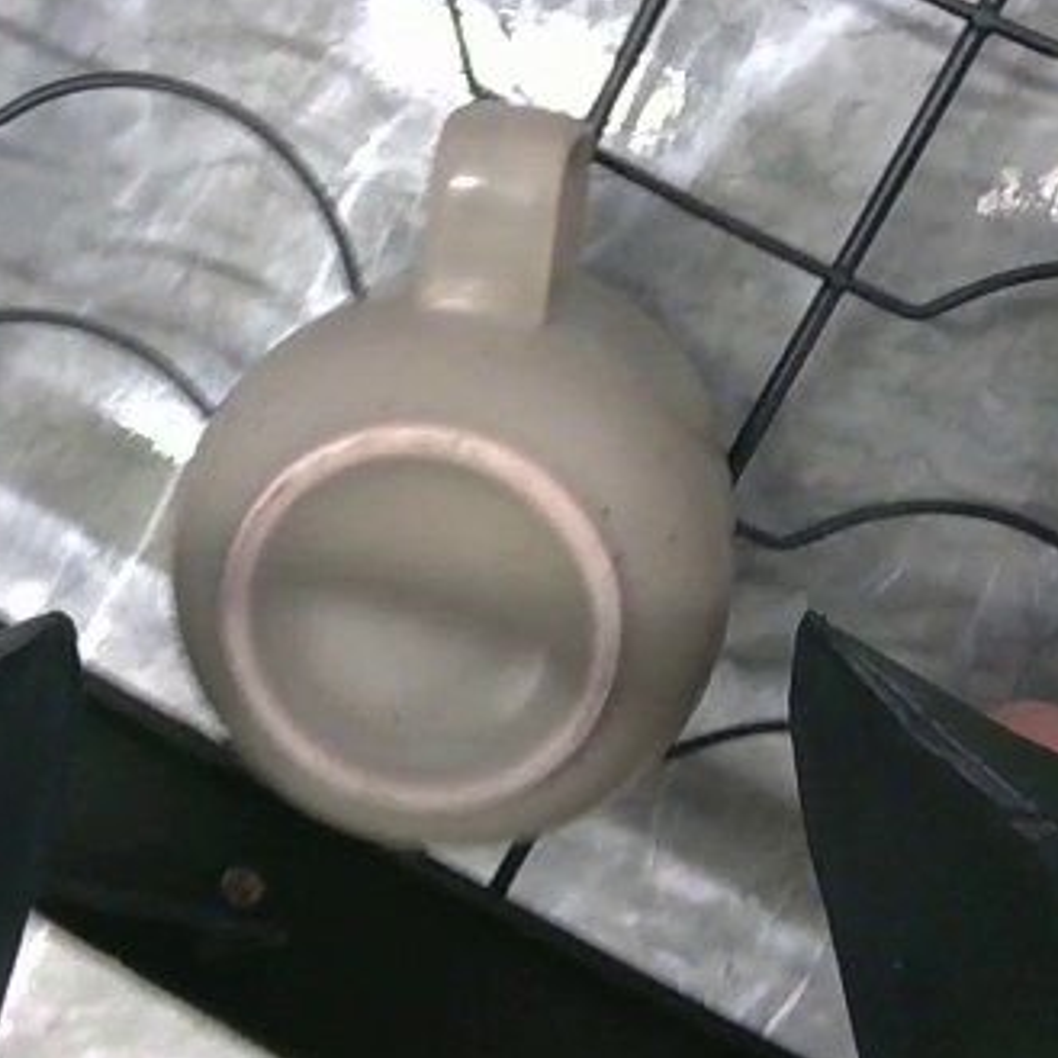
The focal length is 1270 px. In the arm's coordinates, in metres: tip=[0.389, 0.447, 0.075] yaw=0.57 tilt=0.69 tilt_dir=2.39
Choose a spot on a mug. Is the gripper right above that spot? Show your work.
Mug: pixel (458, 503)
Going straight down, the gripper lands at: (425, 654)
Gap right in the picture ~ 0.009 m
Gap up in the picture ~ 0.024 m
Picture right, in the arm's axes = (cos(yaw), sin(yaw)) = (cos(0.57), sin(0.57)) = (0.842, 0.540)
Picture up, in the arm's axes = (-sin(yaw), cos(yaw)) = (-0.540, 0.842)
Move = gap right * picture right + gap up * picture up = 0.009 * (0.842, 0.540) + 0.024 * (-0.540, 0.842) = (-0.005, 0.025) m
Target = tip + move = (0.389, 0.447) + (-0.005, 0.025) = (0.384, 0.472) m
Length of the move = sqrt((-0.005)**2 + 0.025**2) = 0.025 m
Lined up (within 0.02 m)? 0.025 >= 0.02, so no
